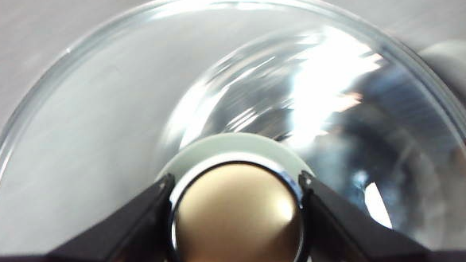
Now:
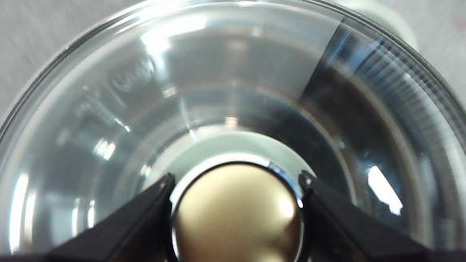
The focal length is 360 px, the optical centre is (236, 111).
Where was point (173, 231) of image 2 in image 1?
moved
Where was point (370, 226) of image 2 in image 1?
on the gripper
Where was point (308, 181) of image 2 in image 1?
on the gripper
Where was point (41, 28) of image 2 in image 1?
[183, 37]
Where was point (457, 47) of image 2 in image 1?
out of view
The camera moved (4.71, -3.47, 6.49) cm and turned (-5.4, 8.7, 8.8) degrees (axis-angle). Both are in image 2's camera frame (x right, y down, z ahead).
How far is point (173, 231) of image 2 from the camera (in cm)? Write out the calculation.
In image 1: it moved, so can't triangulate
Depth ≈ 10.4 cm
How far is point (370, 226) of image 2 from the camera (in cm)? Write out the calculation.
In image 1: it moves with the camera, so can't triangulate
Depth ≈ 9.1 cm
